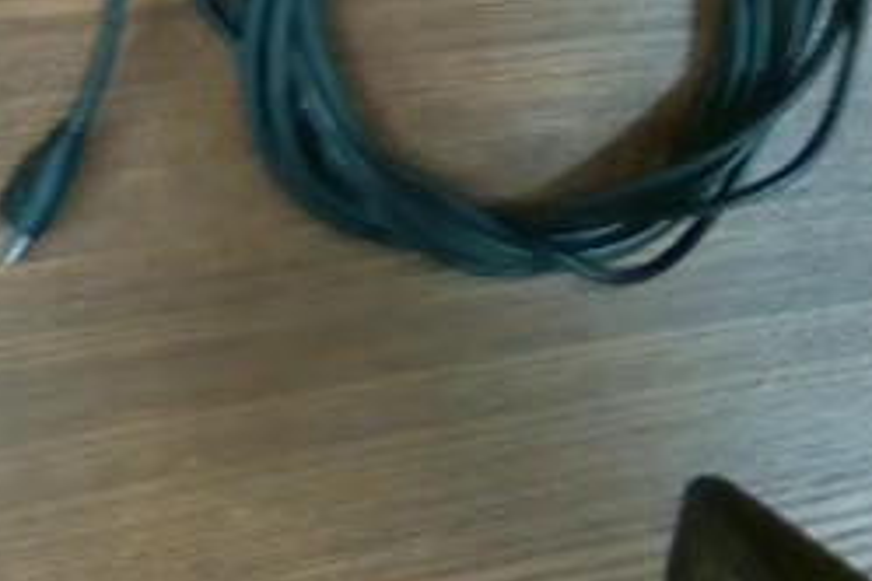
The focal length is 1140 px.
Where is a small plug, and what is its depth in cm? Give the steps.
Pixel: (40, 187)
Opposite edges: (0, 263), (72, 119)
Size in the image = sqrt((72 - 0)**2 + (263 - 119)**2) = 161 px
True size ~ 3.0 cm
Depth = focal length * true size / size in the image = 1140 * 3.0 / 161 = 21.2 cm
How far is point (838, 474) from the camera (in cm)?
26.2
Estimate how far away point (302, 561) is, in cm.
23.1
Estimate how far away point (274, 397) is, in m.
0.224
